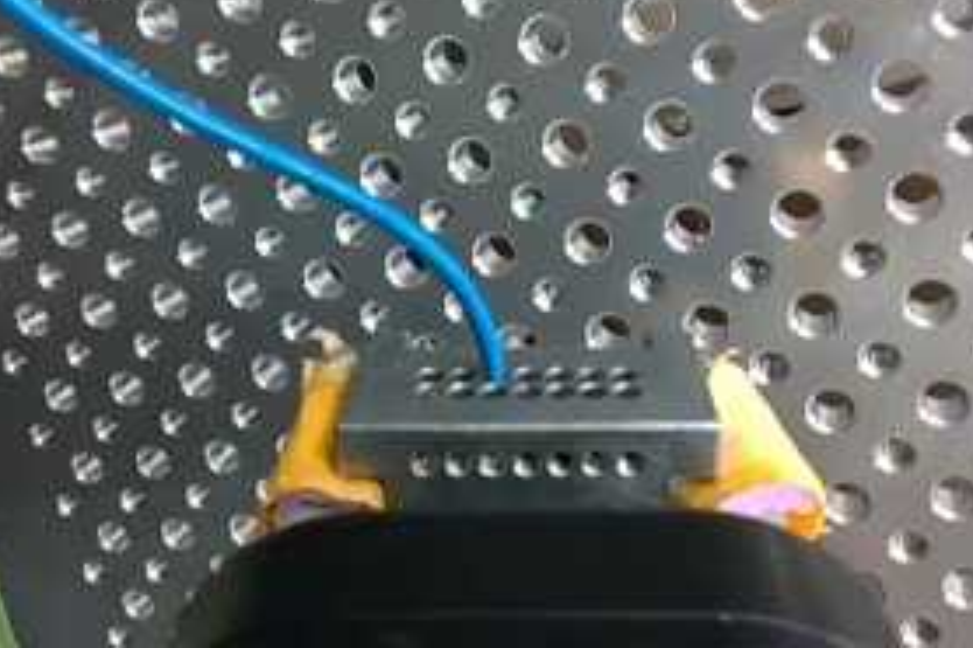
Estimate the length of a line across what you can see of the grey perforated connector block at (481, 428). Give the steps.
True size ≈ 4.0 cm
Edges: (340, 430), (718, 425)
Size in the image = sqrt((718 - 340)^2 + (430 - 425)^2) = 378 px
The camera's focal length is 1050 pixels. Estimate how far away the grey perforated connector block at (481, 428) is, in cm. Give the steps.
Distance from the camera = focal length * true size / size in the image = 1050 * 4.0 / 378 = 11.1 cm
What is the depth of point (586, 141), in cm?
20.3
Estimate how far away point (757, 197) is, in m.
0.195
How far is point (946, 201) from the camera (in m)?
0.186
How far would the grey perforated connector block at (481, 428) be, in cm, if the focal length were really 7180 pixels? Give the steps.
Distance from the camera = focal length * true size / size in the image = 7180 * 4.0 / 378 = 76.0 cm
